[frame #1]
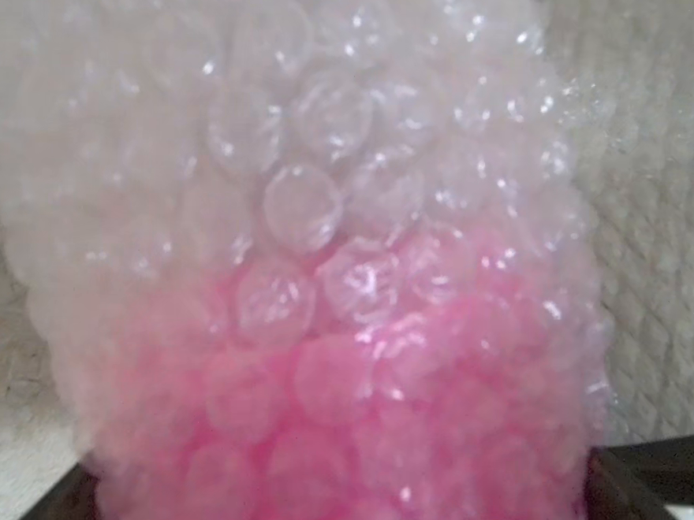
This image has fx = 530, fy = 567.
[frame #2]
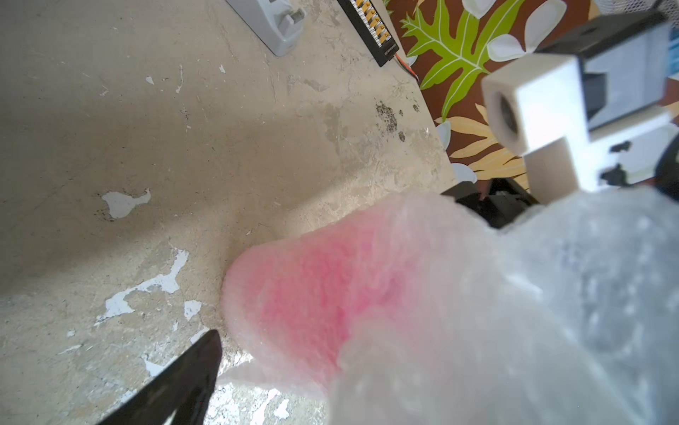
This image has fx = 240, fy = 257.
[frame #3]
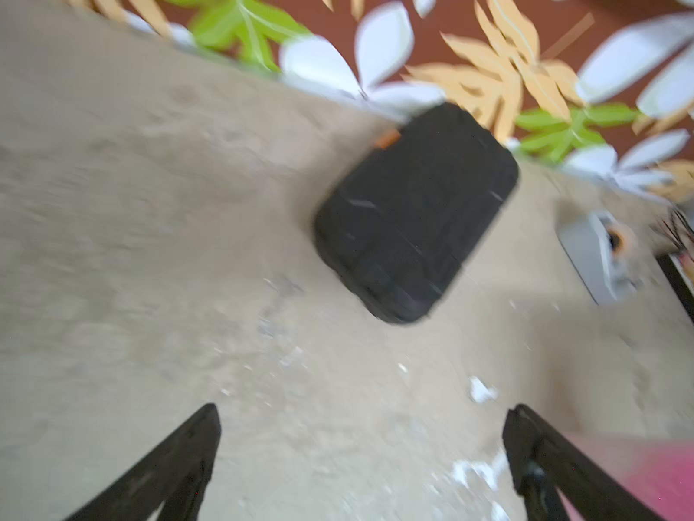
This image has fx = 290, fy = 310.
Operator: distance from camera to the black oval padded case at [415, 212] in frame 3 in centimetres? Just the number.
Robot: 27
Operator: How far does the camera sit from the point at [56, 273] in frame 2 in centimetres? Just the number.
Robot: 16
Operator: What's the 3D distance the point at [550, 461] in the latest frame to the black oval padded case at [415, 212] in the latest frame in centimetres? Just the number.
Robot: 22
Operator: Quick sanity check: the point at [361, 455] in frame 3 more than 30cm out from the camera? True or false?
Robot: false
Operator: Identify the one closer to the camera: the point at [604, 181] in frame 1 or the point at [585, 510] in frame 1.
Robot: point at [585, 510] in frame 1
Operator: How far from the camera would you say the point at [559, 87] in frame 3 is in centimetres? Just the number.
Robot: 39
